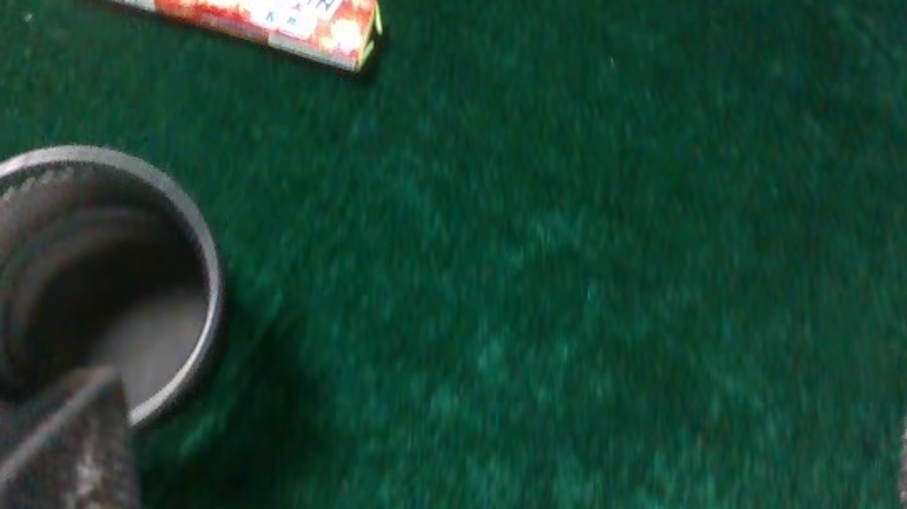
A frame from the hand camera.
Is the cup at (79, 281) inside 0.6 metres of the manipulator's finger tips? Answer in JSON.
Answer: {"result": true}
